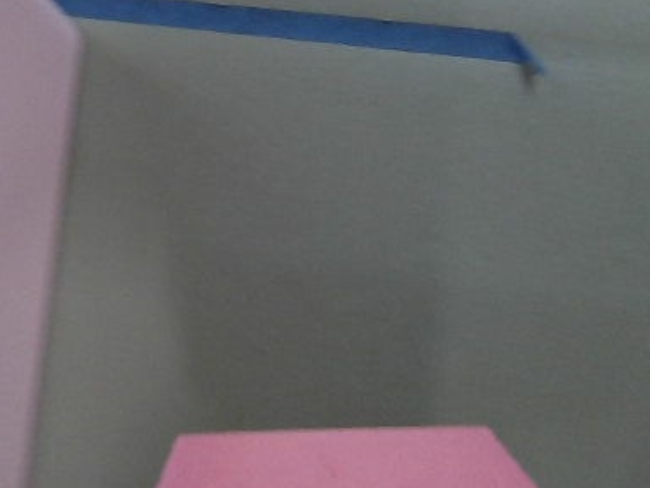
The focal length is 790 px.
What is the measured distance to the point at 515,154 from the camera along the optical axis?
26.9cm

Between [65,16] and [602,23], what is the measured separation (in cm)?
18.8

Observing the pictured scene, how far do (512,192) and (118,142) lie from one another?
13.8cm

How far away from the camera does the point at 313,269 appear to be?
27.4cm

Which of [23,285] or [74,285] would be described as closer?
[23,285]

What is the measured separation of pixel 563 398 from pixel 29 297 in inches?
7.06

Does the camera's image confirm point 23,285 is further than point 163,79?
No

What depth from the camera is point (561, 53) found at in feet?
0.879

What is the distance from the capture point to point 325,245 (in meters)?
0.274

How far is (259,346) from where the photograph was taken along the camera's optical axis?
0.276m

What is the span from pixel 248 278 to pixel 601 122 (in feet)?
0.425

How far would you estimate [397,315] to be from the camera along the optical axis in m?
0.273

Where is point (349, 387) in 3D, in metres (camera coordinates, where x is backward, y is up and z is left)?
(-0.274, -0.049, -0.008)

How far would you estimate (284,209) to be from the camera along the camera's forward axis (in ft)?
0.901

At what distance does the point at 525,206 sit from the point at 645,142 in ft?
0.144

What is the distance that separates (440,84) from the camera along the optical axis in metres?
0.271

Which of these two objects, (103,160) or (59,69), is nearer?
(59,69)

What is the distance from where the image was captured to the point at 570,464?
27.0 centimetres

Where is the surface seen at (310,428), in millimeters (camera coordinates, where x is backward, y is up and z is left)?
(-275, -63, 5)

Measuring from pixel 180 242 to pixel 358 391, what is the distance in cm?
8.0

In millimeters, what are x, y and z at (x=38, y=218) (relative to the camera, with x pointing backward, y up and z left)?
(-258, 8, 95)
